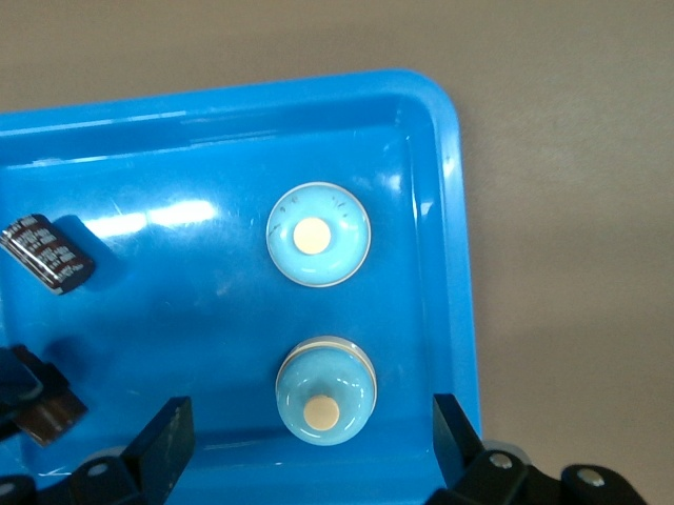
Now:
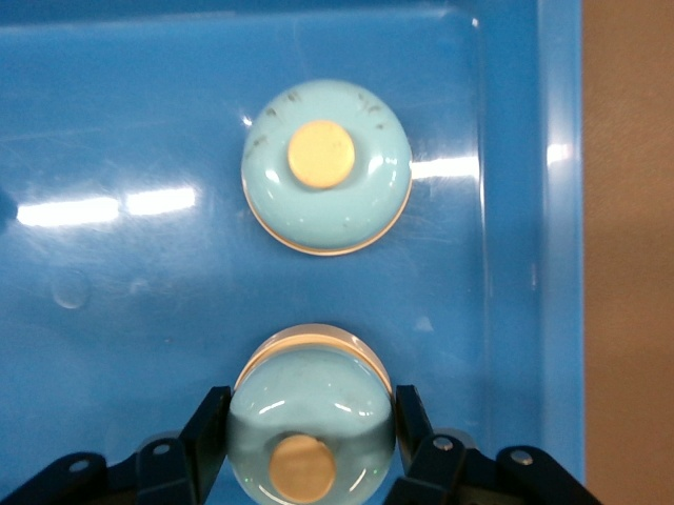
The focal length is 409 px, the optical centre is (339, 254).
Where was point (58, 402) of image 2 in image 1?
[162, 385]
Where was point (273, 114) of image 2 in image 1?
[283, 210]
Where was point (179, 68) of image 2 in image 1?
[223, 174]
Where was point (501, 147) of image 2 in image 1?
[424, 213]
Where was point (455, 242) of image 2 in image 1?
[402, 271]
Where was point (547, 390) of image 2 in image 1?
[455, 360]
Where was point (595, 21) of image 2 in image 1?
[482, 126]
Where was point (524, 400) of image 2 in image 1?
[446, 367]
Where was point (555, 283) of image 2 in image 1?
[455, 297]
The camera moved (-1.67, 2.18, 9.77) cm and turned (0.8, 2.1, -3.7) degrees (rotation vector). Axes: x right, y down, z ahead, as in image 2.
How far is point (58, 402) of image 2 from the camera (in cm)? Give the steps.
Match in image 1: (162, 385)
Lens distortion: small
Corrected for the turn = (162, 385) rotated by (-0.8, -2.1, 3.7) degrees = (135, 381)
Shift in x = 135 - 58 = 77 px
Pixels from centre = 135 - 339 = -204 px
Depth = (focal length × move right - pixels from centre × move ahead) / shift = (409 × (-1.67) - (-204) × 9.77) / 77 = (-683.03 - (-1993.08)) / 77 = 1310.05 / 77 = 17.0 cm
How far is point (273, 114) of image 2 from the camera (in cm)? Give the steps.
Match in image 1: (283, 210)
Lens distortion: small
Corrected for the turn = (283, 210) rotated by (-0.8, -2.1, 3.7) degrees = (271, 212)
Shift in y = 212 - 114 = 98 px
Pixels from centre = 212 - 254 = -42 px
Depth = (focal length × move down - pixels from centre × move ahead) / shift = (409 × 2.18 - (-42) × 9.77) / 98 = (891.62 - (-410.34)) / 98 = 1301.96 / 98 = 13.3 cm
